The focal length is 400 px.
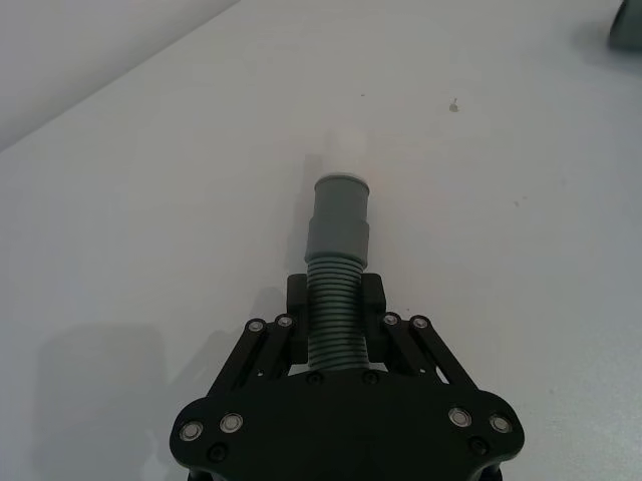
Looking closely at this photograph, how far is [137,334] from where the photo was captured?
0.595 feet

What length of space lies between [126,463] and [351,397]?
112mm

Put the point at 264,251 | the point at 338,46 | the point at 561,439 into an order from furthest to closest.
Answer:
the point at 338,46, the point at 264,251, the point at 561,439

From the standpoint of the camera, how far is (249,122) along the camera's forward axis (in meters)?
0.241

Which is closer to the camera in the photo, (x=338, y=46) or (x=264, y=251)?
(x=264, y=251)

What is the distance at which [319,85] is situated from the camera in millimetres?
252

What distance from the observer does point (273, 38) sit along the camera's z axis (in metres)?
0.283

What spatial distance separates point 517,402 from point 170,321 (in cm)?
15.1

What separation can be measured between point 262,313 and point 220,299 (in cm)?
2.2

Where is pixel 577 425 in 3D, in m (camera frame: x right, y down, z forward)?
(0.096, 0.069, 0.146)

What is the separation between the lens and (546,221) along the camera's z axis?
0.600ft

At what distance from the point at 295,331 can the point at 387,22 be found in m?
0.234

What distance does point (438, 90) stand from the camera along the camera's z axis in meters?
0.232

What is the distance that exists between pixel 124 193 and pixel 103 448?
0.431 ft

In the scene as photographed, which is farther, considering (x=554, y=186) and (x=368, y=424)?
(x=554, y=186)

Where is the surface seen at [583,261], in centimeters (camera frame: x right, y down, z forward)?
(11.6, 0.8, 17.3)

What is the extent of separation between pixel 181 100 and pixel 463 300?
21.4cm

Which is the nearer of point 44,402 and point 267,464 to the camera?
point 267,464

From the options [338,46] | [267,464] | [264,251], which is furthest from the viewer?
[338,46]

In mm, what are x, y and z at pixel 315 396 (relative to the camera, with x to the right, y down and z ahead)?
(-1, 39, 100)

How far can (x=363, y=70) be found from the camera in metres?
0.252

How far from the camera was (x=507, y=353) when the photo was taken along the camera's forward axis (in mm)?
157

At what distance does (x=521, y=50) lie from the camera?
0.800 feet
